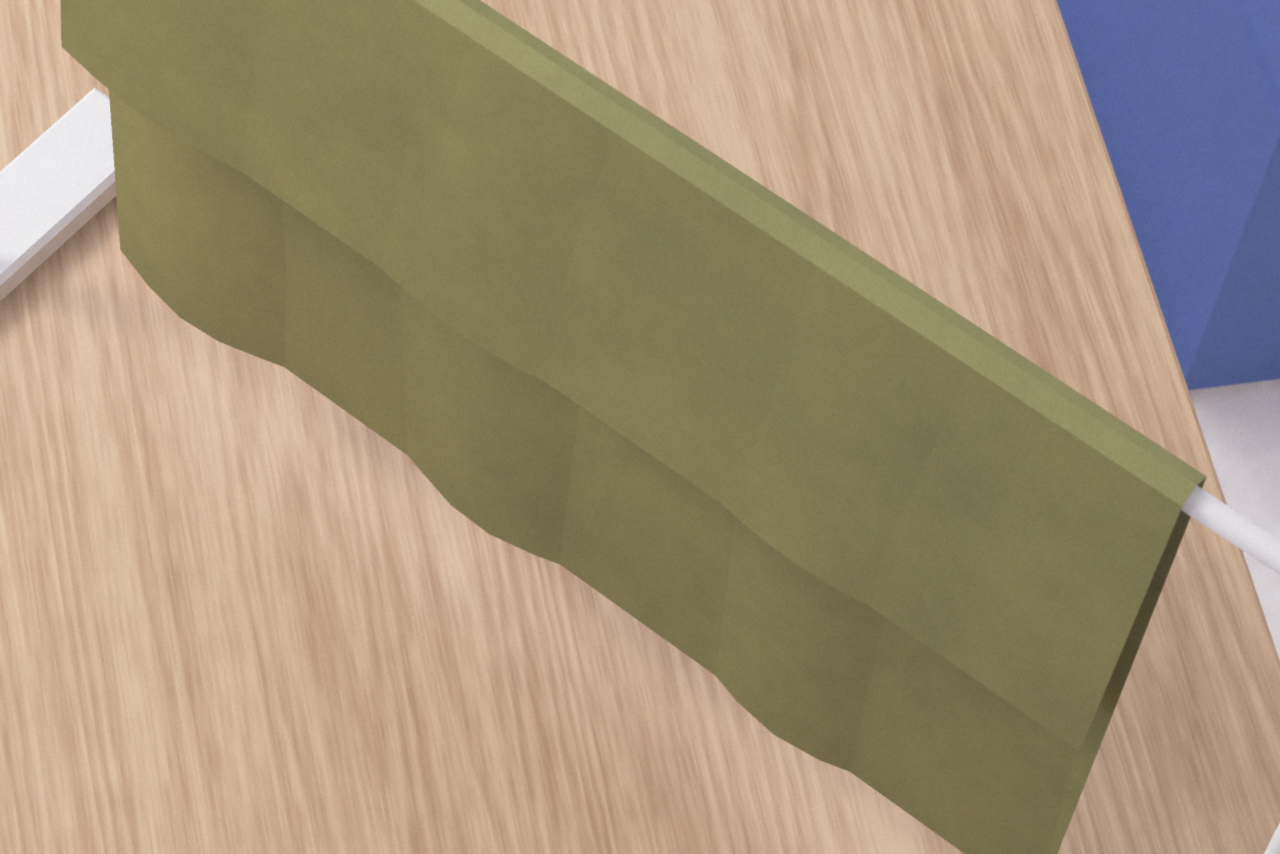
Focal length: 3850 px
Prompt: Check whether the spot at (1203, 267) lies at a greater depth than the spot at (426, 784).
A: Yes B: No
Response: A

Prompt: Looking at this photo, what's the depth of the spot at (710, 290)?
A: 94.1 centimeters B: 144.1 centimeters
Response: A

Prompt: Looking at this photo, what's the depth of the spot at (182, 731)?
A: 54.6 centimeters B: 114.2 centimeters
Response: B

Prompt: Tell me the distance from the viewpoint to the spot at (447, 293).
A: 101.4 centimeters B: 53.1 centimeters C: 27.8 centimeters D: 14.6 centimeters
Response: A

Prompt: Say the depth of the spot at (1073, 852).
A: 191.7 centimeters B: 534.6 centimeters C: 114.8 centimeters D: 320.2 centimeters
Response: C

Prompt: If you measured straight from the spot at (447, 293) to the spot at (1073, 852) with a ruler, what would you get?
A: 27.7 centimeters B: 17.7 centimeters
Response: A

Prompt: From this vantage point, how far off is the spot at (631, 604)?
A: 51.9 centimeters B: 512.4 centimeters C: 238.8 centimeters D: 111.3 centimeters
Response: D

